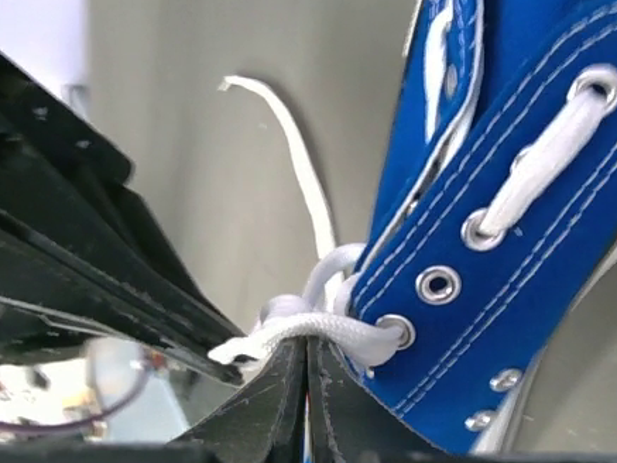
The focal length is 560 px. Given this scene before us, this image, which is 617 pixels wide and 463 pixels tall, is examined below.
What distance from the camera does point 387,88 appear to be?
21.7cm

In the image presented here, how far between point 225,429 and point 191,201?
0.343m

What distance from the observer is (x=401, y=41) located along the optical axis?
207 mm

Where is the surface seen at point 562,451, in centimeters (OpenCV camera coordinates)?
(8.6, 7.4, 18.0)

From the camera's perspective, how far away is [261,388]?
97 mm

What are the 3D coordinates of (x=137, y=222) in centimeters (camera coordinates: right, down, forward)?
(-5.7, -0.3, 18.6)

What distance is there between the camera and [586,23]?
99 mm

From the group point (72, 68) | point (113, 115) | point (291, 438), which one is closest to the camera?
point (291, 438)

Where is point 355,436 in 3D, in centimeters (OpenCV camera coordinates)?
(0.7, 2.9, 7.6)

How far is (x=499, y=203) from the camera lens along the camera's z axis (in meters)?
0.111

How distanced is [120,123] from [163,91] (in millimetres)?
130

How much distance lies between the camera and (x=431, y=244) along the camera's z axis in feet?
0.395

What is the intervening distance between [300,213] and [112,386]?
0.568 meters

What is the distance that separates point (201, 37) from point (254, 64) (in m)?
0.070

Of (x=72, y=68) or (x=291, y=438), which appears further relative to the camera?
(x=72, y=68)

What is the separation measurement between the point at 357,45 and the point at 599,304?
5.34 inches

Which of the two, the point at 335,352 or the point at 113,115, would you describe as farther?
the point at 113,115

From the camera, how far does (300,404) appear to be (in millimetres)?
91

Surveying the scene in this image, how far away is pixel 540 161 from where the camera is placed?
0.106 m

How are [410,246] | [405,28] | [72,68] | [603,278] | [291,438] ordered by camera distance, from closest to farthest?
[291,438] → [410,246] → [603,278] → [405,28] → [72,68]

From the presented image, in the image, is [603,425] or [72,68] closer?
[603,425]

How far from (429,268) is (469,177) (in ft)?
0.072

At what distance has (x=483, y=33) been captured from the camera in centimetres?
12.8
